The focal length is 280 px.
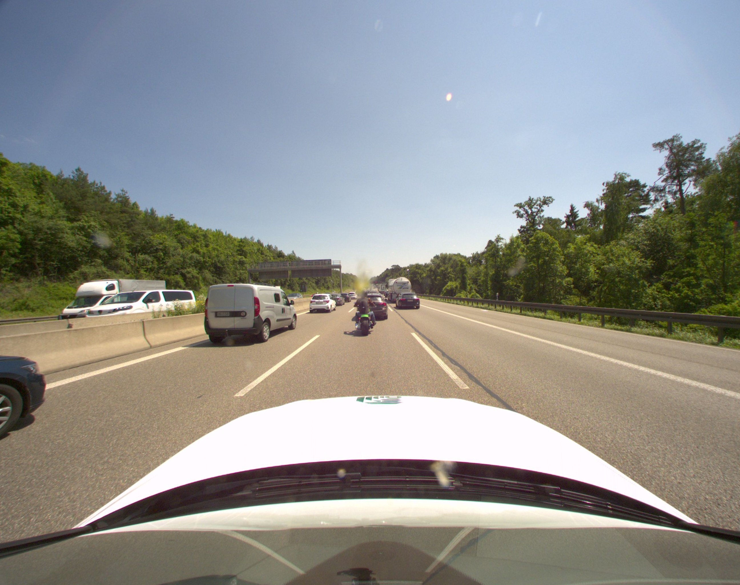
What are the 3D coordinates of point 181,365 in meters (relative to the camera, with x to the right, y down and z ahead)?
(-4.29, 1.63, 6.13)

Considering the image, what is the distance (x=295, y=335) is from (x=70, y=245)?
125 feet

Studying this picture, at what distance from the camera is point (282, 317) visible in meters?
10.5

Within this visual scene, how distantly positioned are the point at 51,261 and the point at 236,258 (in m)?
43.4

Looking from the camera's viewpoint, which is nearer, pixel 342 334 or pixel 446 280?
pixel 342 334

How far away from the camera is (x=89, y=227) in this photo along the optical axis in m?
34.4

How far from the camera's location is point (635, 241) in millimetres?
28558

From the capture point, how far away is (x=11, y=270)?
2771cm

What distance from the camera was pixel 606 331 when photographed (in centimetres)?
1001

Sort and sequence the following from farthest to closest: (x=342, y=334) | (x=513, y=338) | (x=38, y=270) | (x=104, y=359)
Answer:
(x=38, y=270) → (x=342, y=334) → (x=513, y=338) → (x=104, y=359)

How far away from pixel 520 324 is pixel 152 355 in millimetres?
13465

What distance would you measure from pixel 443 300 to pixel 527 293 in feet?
46.7

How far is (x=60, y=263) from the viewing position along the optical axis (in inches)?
1303

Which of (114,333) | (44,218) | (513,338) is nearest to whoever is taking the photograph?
(114,333)

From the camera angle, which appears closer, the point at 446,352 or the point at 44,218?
the point at 446,352

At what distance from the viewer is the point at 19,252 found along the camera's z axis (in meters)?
27.0

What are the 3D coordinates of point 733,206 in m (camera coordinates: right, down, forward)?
(31.50, -7.31, 24.32)

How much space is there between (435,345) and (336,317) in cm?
1018

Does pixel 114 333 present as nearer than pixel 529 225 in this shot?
Yes

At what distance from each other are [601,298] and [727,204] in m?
12.7

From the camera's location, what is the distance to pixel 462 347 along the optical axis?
7.47 metres

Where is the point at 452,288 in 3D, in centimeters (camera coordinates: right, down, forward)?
(1854, -59, 6616)

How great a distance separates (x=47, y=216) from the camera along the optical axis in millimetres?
31062
